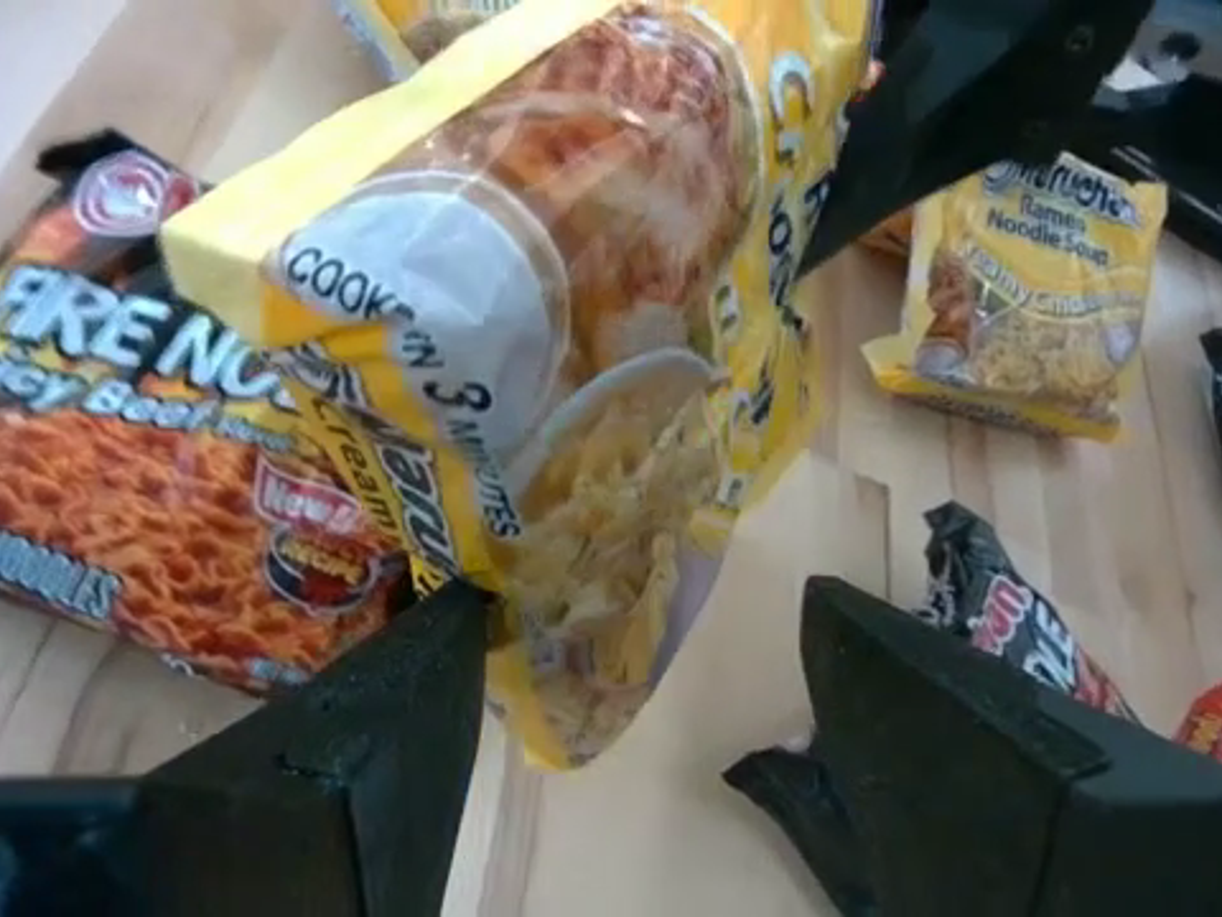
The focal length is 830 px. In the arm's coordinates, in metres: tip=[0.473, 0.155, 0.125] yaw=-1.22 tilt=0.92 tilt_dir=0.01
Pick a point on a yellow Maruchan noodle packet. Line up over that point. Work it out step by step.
Yellow Maruchan noodle packet: pixel (505, 253)
Going straight down, the gripper lands at: (425, 753)
Offset right in the picture: about -0.032 m (measured parallel to the ground, though from here the point appears right of the landing spot)
Offset up in the picture: about 0.022 m
Picture right, in the arm's axes = (cos(yaw), sin(yaw)) = (cos(-1.22), sin(-1.22)) = (0.344, -0.939)
Picture up, in the arm's axes = (-sin(yaw), cos(yaw)) = (0.939, 0.344)
Move = offset right * picture right + offset up * picture up = -0.032 * (0.344, -0.939) + 0.022 * (0.939, 0.344) = (0.010, 0.038) m
New position = tip + move = (0.473, 0.155) + (0.010, 0.038) = (0.483, 0.193) m
Length of the move = sqrt(0.010^2 + 0.038^2) = 0.039 m
Lined up before the move (within 0.02 m)? 0.039 >= 0.02, so no
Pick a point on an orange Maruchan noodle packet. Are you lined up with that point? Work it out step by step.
Orange Maruchan noodle packet: pixel (87, 472)
Going straight down, the gripper lands at: (425, 753)
Offset right in the picture: about -0.083 m
Offset up in the picture: about 0.042 m
Picture right, in the arm's axes = (cos(yaw), sin(yaw)) = (cos(-1.22), sin(-1.22)) = (0.344, -0.939)
Picture up, in the arm's axes = (-sin(yaw), cos(yaw)) = (0.939, 0.344)
Move = offset right * picture right + offset up * picture up = -0.083 * (0.344, -0.939) + 0.042 * (0.939, 0.344) = (0.011, 0.092) m
New position = tip + move = (0.473, 0.155) + (0.011, 0.092) = (0.484, 0.247) m
Length of the move = sqrt(0.011^2 + 0.092^2) = 0.093 m
Lined up (within 0.02 m)? 0.093 >= 0.02, so no
